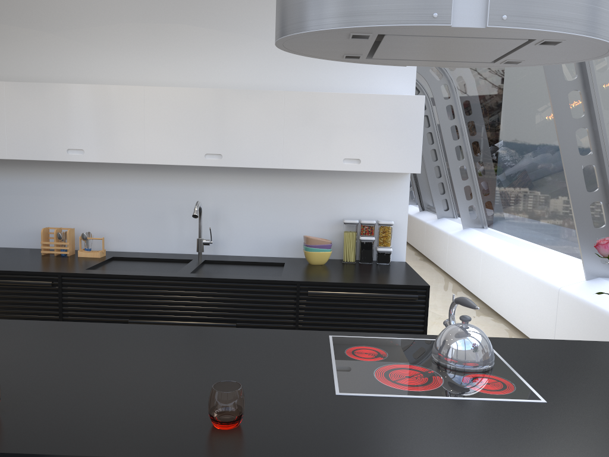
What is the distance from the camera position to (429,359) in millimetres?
1921

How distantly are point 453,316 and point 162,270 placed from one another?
206cm

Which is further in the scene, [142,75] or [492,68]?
[492,68]

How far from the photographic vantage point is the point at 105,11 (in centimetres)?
379

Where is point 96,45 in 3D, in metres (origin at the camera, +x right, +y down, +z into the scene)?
(-1.51, -1.32, 3.81)

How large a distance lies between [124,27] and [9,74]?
915 millimetres

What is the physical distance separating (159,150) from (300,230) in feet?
3.80

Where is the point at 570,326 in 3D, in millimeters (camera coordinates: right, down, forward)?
(2057, 761, 4076)

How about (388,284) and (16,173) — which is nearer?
(388,284)

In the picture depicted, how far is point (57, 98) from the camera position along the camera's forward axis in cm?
352

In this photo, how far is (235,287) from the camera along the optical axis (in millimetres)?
3190

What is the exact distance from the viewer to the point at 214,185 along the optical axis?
3925mm

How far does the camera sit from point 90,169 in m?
3.92

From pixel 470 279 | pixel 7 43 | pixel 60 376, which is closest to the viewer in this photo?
pixel 60 376

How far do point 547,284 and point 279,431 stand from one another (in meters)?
3.79

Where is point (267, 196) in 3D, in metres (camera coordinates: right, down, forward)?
(-0.27, -0.24, 3.93)

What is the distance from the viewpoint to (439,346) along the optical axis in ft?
6.24

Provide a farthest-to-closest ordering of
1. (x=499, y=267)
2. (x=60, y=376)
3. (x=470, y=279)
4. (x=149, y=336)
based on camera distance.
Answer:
(x=470, y=279), (x=499, y=267), (x=149, y=336), (x=60, y=376)

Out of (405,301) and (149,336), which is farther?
(405,301)

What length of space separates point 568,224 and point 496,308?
3.96ft

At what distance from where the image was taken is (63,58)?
3.83 metres

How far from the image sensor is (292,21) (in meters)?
1.61

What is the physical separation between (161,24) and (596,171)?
3.50m
